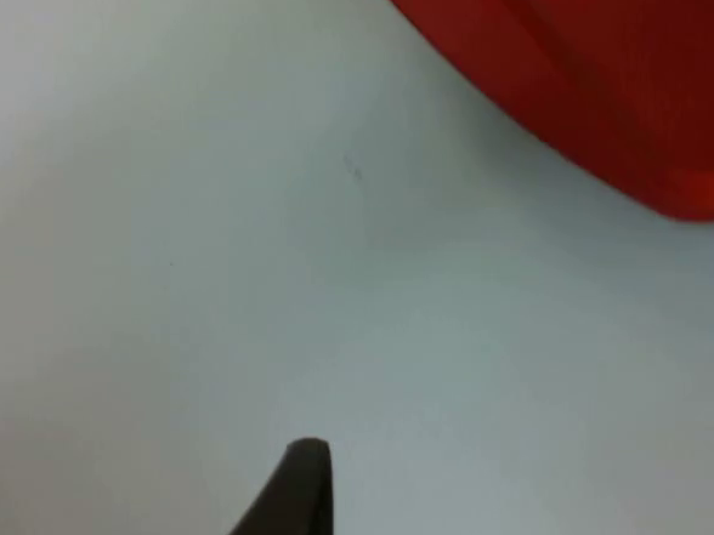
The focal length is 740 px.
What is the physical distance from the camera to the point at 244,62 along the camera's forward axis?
24.0cm

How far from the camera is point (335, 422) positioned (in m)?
0.25

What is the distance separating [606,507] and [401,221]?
0.12 m

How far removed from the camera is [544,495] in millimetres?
248

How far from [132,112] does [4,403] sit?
0.11 m

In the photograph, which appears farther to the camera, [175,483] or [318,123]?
[175,483]

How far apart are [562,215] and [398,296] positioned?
0.06 m

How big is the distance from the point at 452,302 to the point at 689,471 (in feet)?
0.31

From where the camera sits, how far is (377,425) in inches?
9.88

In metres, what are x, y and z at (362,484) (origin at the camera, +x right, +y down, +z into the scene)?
(0.002, 0.075, 0.254)

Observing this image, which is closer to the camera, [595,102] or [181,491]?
[595,102]

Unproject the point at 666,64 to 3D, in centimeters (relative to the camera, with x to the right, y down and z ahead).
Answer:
(9.2, -6.0, 22.4)

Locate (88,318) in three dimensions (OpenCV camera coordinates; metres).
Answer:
(-0.093, 0.018, 0.257)

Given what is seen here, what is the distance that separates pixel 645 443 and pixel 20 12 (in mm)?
247

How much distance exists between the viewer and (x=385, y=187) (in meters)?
0.24

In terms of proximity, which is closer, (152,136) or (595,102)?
(595,102)

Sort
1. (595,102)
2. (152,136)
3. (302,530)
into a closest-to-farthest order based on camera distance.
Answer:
(302,530) < (595,102) < (152,136)

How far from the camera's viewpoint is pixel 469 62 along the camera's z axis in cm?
21.6

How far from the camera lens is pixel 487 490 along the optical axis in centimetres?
25.0

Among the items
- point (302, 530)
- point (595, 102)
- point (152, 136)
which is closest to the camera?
point (302, 530)

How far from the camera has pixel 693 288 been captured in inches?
9.23

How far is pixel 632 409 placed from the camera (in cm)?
24.1

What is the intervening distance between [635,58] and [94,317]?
0.19 metres
